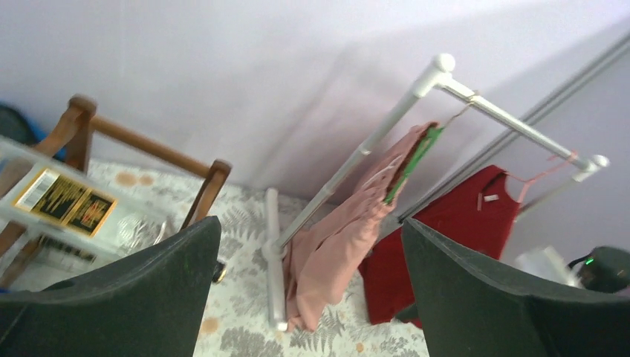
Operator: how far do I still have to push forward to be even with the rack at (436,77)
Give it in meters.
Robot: 0.323 m
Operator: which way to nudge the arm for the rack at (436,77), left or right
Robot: right
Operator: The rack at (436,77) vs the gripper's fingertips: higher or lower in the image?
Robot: higher
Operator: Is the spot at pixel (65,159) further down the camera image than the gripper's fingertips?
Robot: no
